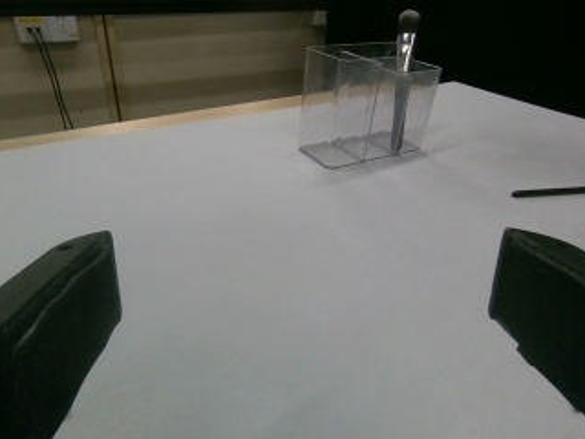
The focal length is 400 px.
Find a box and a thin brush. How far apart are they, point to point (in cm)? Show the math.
Box: pixel (351, 119), depth ≈ 35.8 cm
Thin brush: pixel (582, 191), depth ≈ 36.0 cm
Offset in the image plane ≈ 22.2 cm
Depth offset = 36.0 - 35.8 = 0.2 cm
Distance = sqrt(offset in the image plane^2 + depth offset^2) = sqrt(22.2^2 + 0.2^2) = 22.2 cm
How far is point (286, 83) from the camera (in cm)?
180.1
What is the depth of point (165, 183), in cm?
34.1
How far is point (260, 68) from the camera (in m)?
1.697
